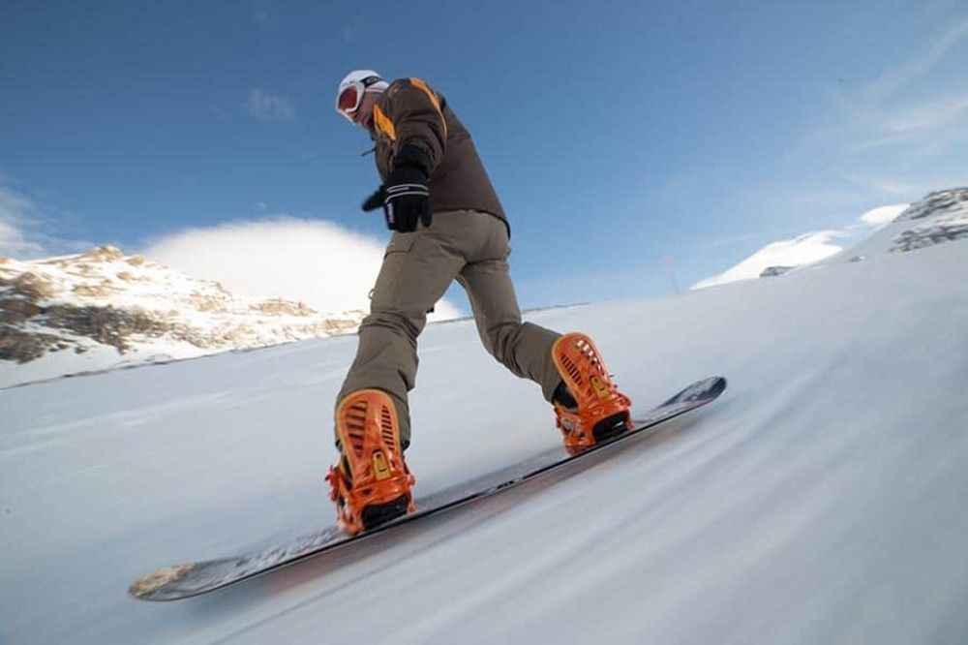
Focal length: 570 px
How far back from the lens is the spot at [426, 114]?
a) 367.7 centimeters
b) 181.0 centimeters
b) 181.0 centimeters
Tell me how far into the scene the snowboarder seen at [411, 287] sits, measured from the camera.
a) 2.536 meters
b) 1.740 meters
b) 1.740 meters
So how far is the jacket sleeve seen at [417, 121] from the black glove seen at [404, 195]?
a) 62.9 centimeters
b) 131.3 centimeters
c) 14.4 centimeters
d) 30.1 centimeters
d) 30.1 centimeters
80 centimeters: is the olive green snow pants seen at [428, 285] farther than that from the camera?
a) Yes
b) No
a) Yes
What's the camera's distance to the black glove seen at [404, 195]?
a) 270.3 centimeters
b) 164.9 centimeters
b) 164.9 centimeters
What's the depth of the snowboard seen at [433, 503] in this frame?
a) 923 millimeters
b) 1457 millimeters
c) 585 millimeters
b) 1457 millimeters
